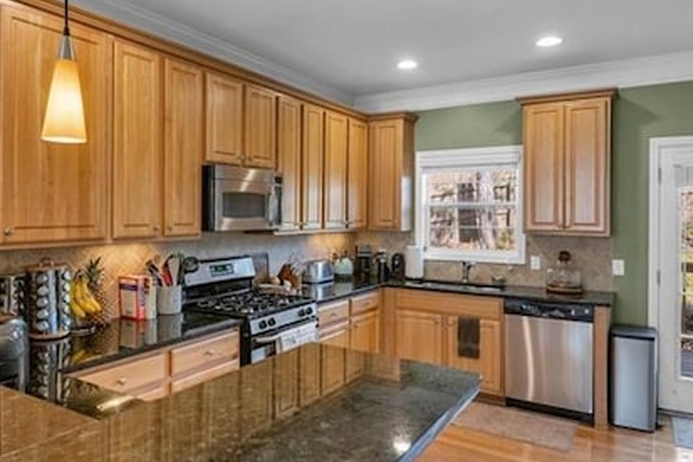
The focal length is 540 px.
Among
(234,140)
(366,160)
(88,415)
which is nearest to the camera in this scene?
(88,415)

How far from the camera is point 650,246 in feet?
15.1

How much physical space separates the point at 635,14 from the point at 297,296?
2.81 m

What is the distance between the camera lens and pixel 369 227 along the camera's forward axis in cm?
543

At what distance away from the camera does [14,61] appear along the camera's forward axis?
221 centimetres

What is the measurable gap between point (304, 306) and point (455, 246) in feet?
6.94

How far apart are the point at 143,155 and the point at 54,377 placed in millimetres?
1341

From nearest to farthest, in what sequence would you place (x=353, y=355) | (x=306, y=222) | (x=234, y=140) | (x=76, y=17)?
(x=353, y=355) → (x=76, y=17) → (x=234, y=140) → (x=306, y=222)

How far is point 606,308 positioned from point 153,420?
3.90m

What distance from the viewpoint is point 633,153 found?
4623mm

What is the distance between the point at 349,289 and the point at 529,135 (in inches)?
78.4

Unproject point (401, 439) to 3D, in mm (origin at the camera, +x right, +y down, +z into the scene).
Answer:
(107, 423, 1134)

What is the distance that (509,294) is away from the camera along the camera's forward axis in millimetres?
4562

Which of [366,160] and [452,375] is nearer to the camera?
[452,375]

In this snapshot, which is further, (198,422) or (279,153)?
(279,153)

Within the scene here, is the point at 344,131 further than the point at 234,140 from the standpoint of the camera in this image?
Yes

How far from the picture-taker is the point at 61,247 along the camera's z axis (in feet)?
8.98

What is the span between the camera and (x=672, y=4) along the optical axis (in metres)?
3.36

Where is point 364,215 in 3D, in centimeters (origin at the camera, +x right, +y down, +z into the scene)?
(16, -15, 541)

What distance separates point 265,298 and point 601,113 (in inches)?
117

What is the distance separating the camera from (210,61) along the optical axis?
3338 mm

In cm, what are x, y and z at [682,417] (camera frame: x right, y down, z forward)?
(253, 142, 453)

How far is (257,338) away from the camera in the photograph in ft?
10.8
